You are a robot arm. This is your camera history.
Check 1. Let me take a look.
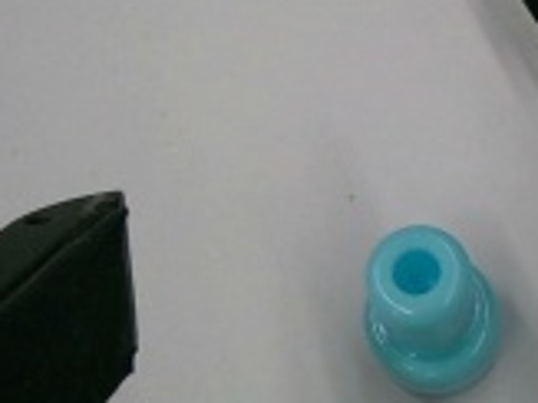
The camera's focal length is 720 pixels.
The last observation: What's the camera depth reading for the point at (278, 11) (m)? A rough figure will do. Depth: 0.20m.
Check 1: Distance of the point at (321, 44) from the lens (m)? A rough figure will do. That's 0.19m.
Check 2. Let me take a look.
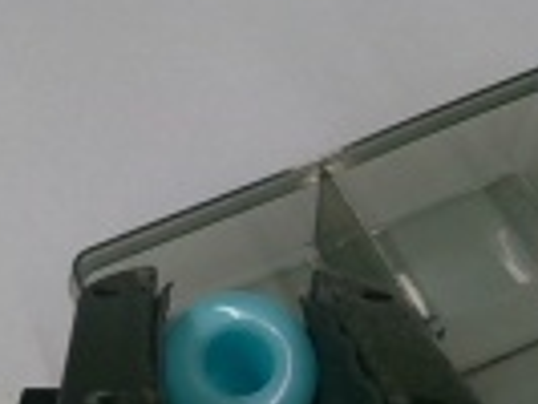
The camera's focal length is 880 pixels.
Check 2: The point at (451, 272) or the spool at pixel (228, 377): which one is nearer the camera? That would be the spool at pixel (228, 377).
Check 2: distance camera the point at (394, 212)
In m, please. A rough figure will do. It's 0.25m away.
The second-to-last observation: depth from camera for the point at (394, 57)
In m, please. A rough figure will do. Depth: 0.18m.
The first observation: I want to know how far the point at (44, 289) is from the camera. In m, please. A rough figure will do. 0.07m, roughly.
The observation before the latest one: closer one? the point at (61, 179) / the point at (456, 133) The point at (456, 133) sits closer.
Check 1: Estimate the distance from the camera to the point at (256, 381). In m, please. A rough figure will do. 0.15m.
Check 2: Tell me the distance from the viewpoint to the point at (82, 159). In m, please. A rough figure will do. The point at (82, 159) sits about 0.27m away.
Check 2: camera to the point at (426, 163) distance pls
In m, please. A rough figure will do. It's 0.23m away.
